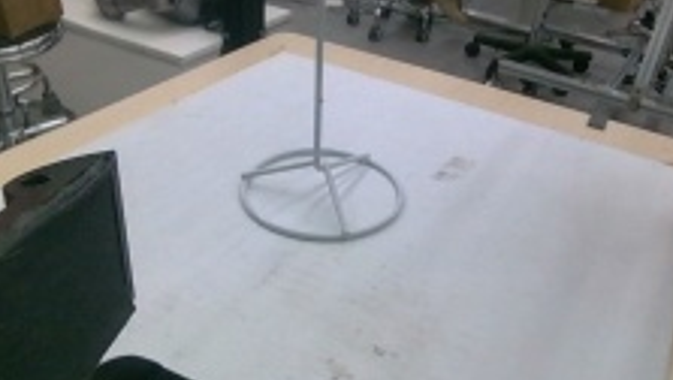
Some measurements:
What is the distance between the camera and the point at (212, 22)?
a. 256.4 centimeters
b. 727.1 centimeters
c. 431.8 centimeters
a
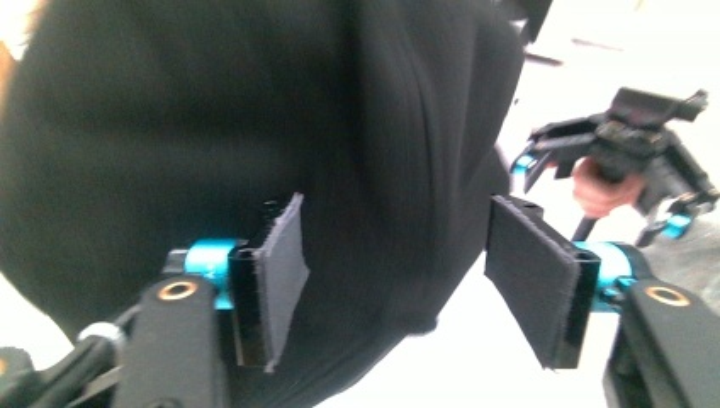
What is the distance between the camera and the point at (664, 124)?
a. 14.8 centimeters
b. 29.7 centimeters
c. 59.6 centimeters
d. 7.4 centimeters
b
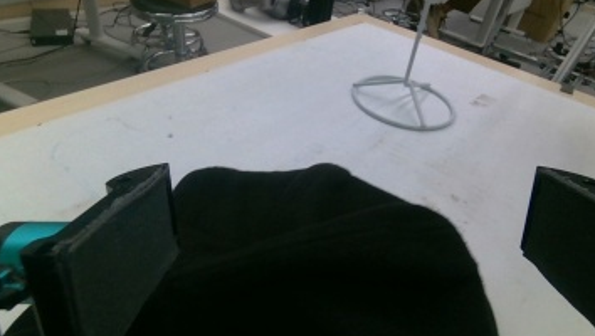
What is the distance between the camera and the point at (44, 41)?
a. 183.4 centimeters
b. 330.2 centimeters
a
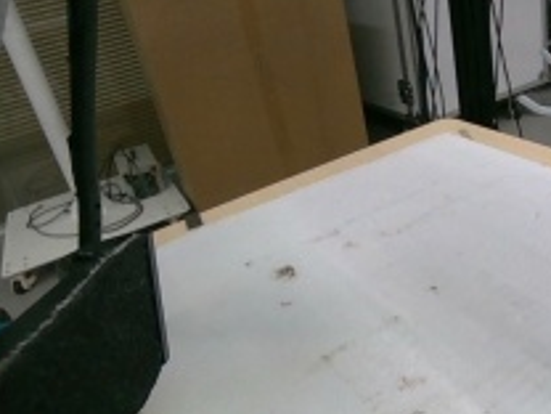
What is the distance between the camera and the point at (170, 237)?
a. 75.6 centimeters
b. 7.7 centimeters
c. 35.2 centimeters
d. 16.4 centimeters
a
